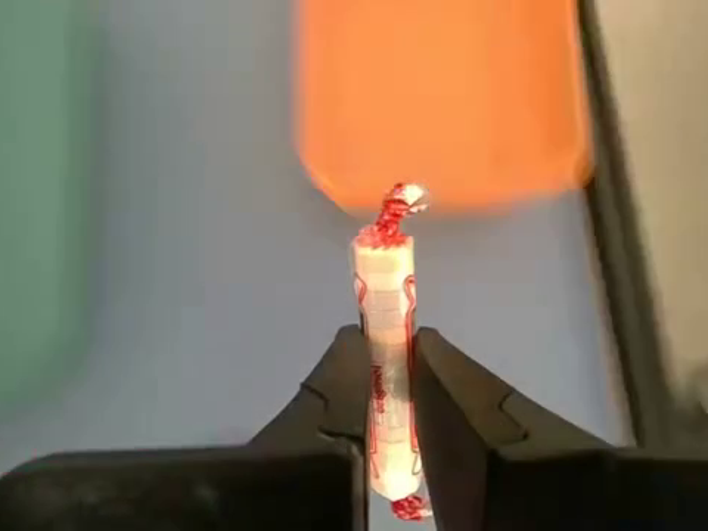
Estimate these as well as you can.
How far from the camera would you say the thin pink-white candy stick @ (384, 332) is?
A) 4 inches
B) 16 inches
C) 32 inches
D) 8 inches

A)

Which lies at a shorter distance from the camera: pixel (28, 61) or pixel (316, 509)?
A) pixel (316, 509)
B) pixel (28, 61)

A)

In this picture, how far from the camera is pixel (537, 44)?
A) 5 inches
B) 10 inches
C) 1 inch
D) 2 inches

B)

